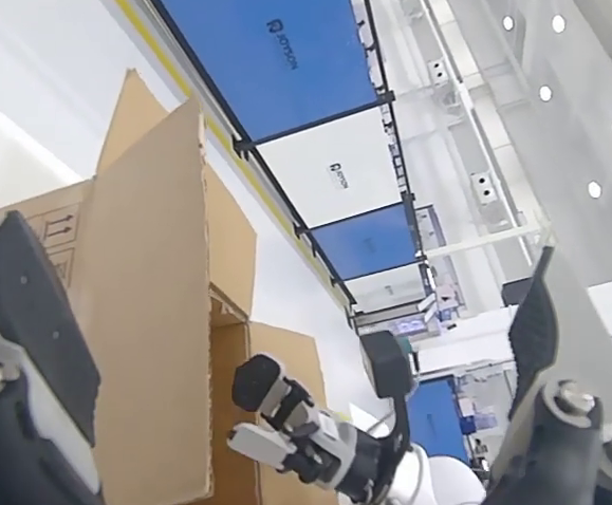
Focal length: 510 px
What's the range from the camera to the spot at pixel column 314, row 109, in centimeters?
Somewhere near 328.5 centimeters.
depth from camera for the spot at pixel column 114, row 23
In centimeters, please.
216.3 centimeters or so.
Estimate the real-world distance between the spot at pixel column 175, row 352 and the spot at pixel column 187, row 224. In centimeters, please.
roughly 6.7 centimeters
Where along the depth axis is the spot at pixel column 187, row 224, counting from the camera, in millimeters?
260 millimeters, roughly.
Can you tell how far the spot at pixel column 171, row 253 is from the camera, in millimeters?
Depth: 258 millimeters.
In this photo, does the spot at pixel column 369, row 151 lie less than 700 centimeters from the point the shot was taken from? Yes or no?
yes
